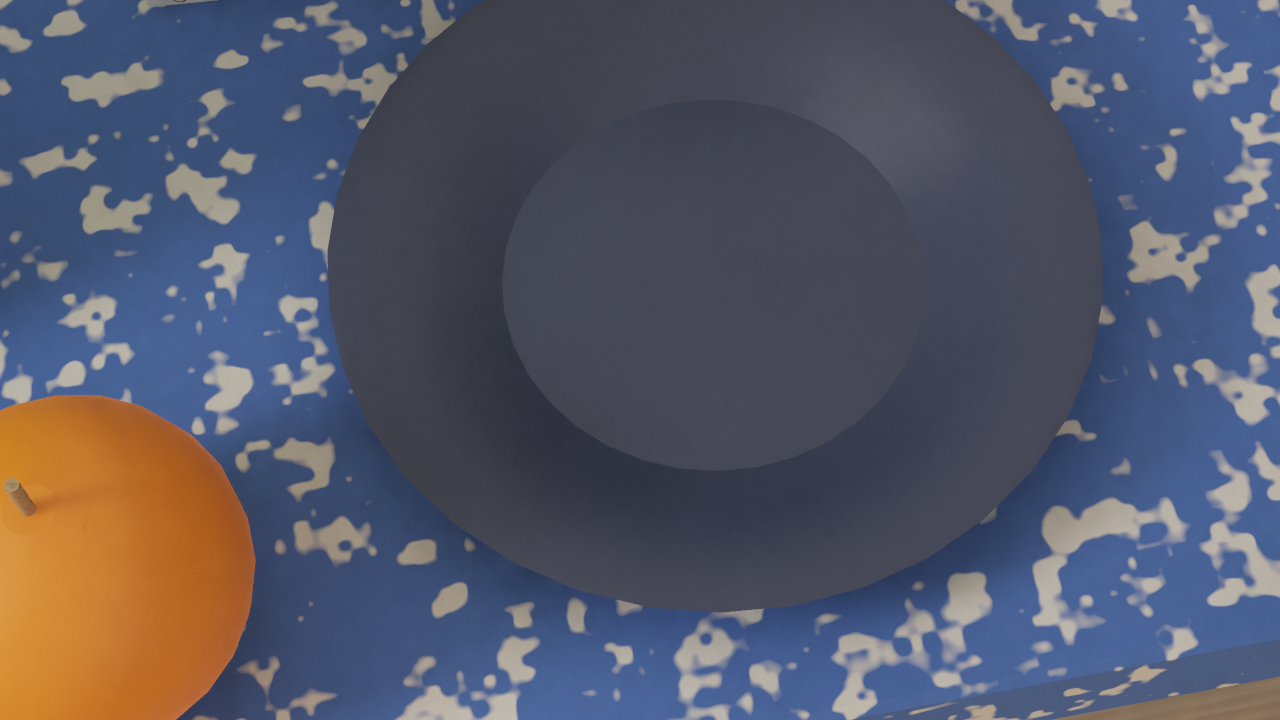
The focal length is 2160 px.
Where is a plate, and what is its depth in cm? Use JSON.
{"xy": [715, 288], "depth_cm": 43.2}
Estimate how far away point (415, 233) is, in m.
0.429
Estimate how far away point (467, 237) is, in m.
0.433
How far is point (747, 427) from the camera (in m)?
0.418
